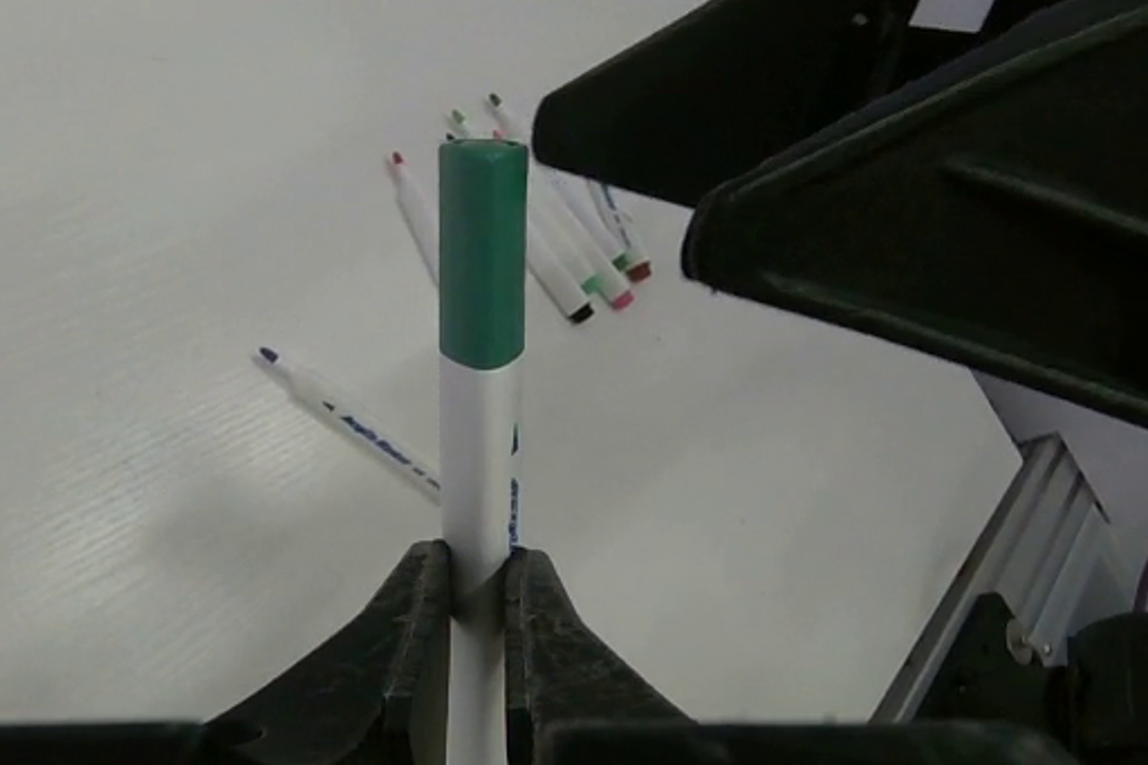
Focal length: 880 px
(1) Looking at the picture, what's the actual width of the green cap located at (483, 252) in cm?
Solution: 1.2 cm
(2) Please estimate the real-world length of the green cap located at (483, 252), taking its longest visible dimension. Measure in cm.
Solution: 3.1 cm
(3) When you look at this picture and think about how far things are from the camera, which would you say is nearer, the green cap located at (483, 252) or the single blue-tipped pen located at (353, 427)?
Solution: the green cap
